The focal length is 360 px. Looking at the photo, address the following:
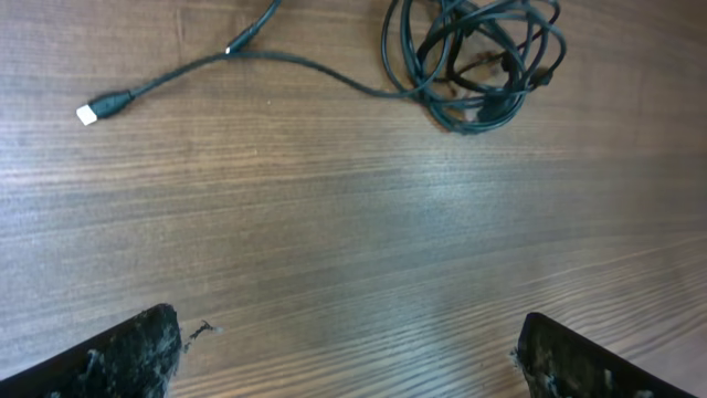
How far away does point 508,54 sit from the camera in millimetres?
281

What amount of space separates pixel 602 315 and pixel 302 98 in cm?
41.8

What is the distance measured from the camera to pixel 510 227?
1.088 ft

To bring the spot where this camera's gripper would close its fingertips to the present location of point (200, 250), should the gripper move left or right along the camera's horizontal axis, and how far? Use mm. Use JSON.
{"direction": "left", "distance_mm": 92}

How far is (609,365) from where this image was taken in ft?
0.215

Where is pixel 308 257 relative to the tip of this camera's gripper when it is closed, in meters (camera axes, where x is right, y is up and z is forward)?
(-0.030, -0.005, 0.152)

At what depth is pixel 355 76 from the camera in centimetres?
25.2

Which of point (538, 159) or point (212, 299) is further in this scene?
point (538, 159)

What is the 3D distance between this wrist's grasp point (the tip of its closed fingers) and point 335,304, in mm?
170

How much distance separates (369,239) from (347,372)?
10.1 centimetres

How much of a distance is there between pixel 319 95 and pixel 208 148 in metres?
0.080

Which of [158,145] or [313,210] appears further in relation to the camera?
[313,210]

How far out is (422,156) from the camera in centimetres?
28.2

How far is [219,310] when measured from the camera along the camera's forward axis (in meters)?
0.225

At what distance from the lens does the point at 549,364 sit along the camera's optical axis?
0.082 metres

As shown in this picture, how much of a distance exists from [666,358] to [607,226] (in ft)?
0.830

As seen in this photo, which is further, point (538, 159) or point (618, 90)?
point (618, 90)

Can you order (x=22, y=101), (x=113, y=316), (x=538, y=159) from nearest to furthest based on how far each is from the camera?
(x=22, y=101), (x=113, y=316), (x=538, y=159)

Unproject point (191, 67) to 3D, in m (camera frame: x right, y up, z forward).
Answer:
(-0.094, 0.076, 0.205)

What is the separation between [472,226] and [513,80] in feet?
0.400

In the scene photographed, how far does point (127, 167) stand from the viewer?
197 millimetres

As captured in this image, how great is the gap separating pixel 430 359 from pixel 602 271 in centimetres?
24.7

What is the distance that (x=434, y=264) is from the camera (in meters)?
0.296

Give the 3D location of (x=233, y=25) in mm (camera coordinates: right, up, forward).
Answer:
(-73, 105, 215)

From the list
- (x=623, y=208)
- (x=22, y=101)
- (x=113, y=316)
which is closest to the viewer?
(x=22, y=101)

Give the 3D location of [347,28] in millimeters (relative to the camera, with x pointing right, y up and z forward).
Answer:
(-5, 119, 246)

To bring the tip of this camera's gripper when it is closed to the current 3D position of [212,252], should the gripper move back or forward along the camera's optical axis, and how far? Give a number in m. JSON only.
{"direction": "forward", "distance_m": 0.125}
